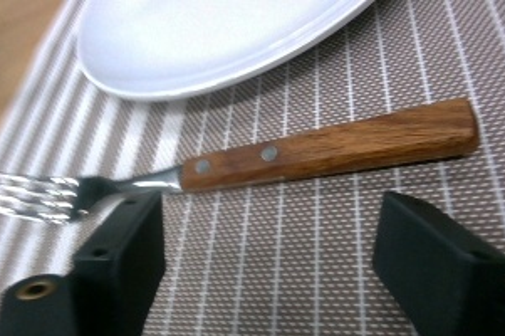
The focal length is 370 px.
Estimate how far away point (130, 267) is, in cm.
7.5
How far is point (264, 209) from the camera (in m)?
0.13
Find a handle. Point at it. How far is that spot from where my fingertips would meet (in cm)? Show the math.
Where the fingertips would meet: pixel (263, 222), depth ≈ 11.2 cm
Handle: pixel (428, 131), depth ≈ 10.4 cm
Forward = object depth − fingertip depth = 10.4 − 11.2 = -0.8 cm
Right of the fingertips ≈ 4.7 cm
Down from the fingertips ≈ -2.6 cm
Straight-line distance = √(forward² + right² + down²) = √((-0.8)² + 4.7² + (-2.6)²) = 5.4 cm
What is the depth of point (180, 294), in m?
0.13
